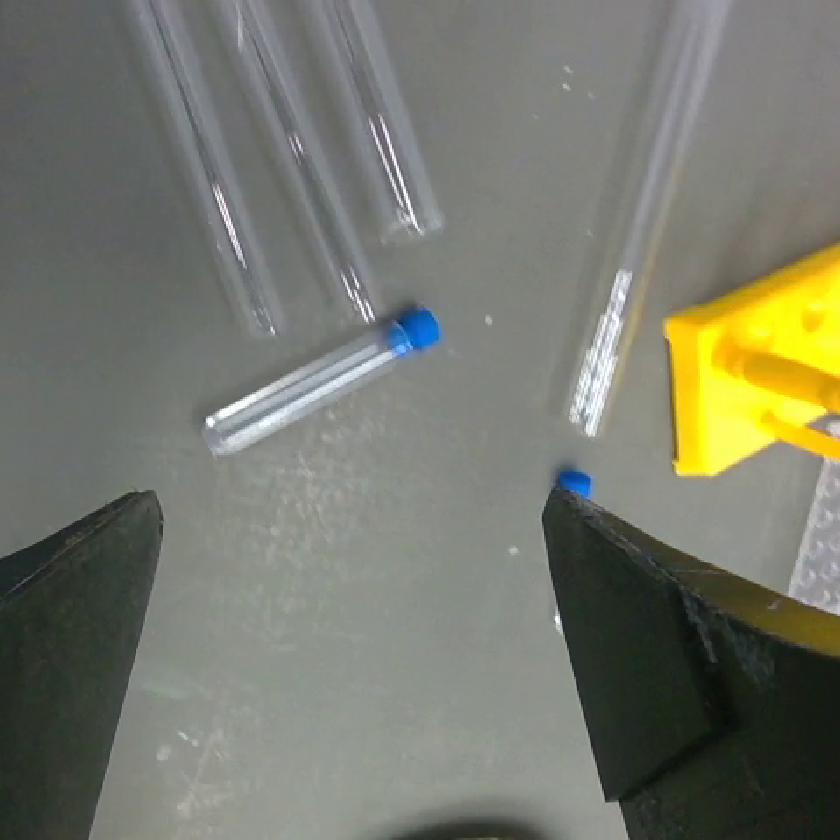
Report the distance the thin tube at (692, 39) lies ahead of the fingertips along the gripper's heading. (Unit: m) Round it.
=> 0.18
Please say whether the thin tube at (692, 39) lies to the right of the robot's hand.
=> Yep
